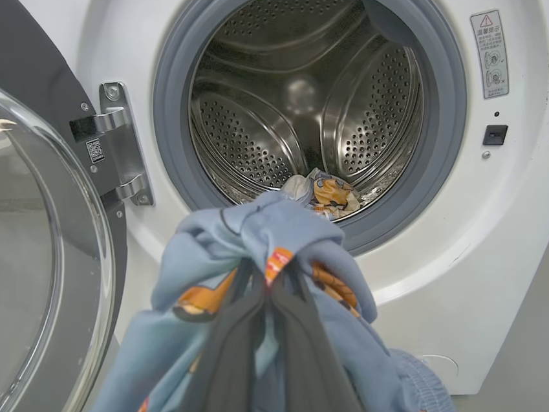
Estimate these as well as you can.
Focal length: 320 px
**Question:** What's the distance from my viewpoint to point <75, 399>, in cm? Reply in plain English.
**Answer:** In camera coordinates, point <75, 399> has a depth of 22.5 cm.

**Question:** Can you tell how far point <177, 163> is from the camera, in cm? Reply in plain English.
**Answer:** The camera is separated from point <177, 163> by 35.9 cm.

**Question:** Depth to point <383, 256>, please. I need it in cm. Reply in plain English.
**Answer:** Measured from the camera, point <383, 256> is 41.3 cm away.

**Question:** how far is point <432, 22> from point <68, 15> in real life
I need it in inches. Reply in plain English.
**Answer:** Going straight from point <68, 15> to point <432, 22> covers 12.9 in.

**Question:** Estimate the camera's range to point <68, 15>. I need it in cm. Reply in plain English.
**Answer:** Point <68, 15> is at a depth of 27.1 cm.

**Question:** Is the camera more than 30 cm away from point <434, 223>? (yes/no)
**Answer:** Yes.

